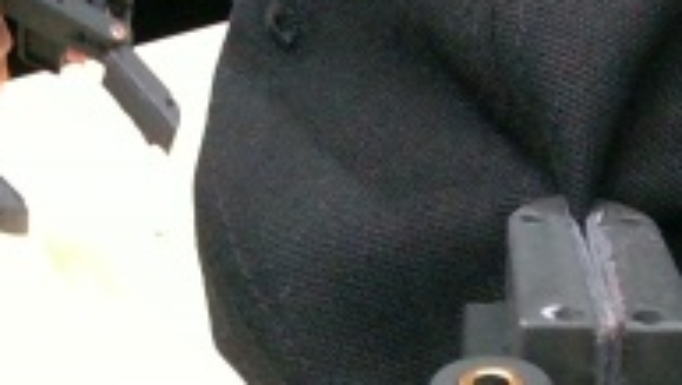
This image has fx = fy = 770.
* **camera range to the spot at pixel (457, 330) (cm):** 11.7
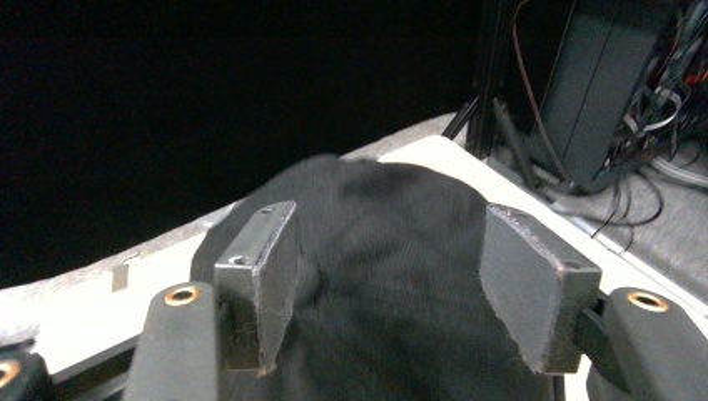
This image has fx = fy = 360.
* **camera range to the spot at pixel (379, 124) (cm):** 128.9
